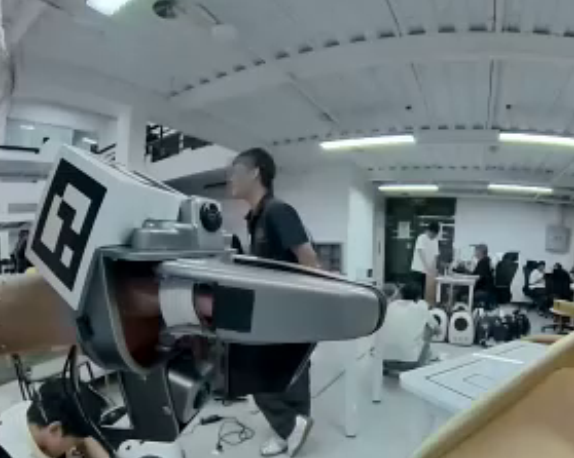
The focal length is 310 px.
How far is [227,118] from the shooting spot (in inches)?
178.05

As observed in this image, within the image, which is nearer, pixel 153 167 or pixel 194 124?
pixel 194 124

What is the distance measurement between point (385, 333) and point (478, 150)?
390.6 cm

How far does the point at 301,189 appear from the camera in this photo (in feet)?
20.46

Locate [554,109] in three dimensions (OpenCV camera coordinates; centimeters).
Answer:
(287.5, -164.0, 284.2)

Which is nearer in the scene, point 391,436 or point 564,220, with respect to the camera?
point 391,436

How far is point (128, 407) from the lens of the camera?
17.9 centimetres

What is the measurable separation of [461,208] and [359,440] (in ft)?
16.73

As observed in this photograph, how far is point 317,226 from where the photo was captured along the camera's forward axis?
19.803ft

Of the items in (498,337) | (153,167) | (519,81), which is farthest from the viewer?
(153,167)

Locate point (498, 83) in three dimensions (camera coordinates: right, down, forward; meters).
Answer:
(2.005, -1.665, 2.777)

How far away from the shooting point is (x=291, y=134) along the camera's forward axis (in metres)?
5.08

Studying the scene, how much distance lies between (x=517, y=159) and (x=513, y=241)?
5.082ft

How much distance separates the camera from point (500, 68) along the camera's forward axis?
2.54m

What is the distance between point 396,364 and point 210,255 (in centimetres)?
260.7

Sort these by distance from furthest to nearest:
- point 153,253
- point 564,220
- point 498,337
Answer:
1. point 564,220
2. point 498,337
3. point 153,253

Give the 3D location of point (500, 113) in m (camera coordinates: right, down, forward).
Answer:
(2.458, -1.599, 3.337)

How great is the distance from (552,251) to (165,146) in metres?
8.49

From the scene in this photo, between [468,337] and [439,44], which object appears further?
[468,337]

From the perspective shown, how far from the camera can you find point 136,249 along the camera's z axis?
16.5cm

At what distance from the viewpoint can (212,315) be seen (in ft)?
0.49

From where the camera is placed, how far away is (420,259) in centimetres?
476.8

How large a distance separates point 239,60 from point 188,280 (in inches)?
138.15
